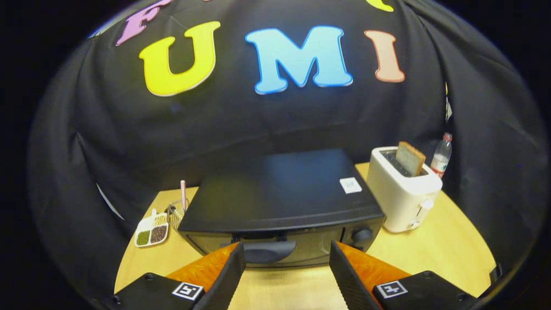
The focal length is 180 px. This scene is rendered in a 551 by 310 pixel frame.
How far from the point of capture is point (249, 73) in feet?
1.76

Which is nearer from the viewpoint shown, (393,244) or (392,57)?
(393,244)

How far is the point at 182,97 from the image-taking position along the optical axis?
0.53 m

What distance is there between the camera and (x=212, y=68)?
0.50 m

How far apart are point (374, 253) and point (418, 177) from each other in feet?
0.71

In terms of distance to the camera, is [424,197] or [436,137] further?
[436,137]

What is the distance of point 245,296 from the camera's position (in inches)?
8.68

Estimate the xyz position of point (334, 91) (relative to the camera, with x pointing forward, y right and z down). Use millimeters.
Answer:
(593, 214, -279)

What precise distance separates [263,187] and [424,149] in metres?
0.89

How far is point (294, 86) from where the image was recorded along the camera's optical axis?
57.4 centimetres

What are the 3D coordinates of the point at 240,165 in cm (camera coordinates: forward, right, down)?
(38.0, -7.7, 2.6)

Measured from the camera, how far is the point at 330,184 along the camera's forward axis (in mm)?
267

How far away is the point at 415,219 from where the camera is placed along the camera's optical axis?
0.28m

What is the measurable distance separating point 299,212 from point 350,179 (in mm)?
115

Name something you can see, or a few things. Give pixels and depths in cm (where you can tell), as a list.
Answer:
- white toaster (403, 193): 27.6 cm
- door handle (268, 250): 17.7 cm
- black toaster oven (285, 198): 25.1 cm
- wooden table (443, 248)
- plastic bottle (441, 156)

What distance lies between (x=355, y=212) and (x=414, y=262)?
0.27m

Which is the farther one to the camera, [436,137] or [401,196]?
[436,137]

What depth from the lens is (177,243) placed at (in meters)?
0.36
